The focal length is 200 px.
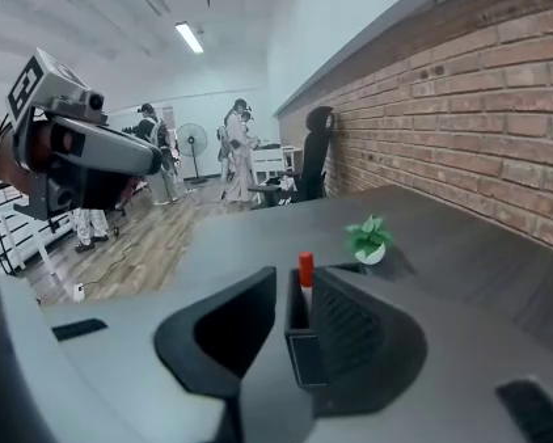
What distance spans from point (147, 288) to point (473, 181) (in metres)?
2.00

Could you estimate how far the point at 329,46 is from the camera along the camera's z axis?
0.80m

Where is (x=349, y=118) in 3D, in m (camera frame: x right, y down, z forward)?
(0.459, -0.634, 1.076)

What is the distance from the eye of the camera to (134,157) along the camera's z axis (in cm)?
14.0

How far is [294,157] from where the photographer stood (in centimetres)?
263.8

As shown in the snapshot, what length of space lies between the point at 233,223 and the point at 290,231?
0.653 ft

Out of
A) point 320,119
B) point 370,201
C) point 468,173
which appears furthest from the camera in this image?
point 320,119

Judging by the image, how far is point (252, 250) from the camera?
502 mm

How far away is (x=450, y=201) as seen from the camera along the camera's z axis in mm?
531

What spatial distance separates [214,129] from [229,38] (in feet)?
7.13

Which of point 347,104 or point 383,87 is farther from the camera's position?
point 347,104

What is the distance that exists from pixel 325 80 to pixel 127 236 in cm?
285.5

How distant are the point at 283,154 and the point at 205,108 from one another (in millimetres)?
3592

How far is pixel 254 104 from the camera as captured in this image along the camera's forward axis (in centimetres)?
425.9

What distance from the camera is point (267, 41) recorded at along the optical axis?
2822mm

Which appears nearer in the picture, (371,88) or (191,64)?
(371,88)

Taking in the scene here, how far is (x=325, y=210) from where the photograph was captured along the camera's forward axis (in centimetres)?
66.2

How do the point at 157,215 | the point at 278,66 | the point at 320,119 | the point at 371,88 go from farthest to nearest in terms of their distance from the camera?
1. the point at 157,215
2. the point at 278,66
3. the point at 320,119
4. the point at 371,88

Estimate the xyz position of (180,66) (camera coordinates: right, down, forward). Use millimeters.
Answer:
(-2506, -3672, 3696)

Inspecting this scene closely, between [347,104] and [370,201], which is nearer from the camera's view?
[370,201]

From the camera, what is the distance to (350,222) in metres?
0.56

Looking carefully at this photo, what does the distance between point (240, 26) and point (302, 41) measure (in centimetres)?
277.7

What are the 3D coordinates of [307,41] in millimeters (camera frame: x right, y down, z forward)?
(215, -1327, 1078)
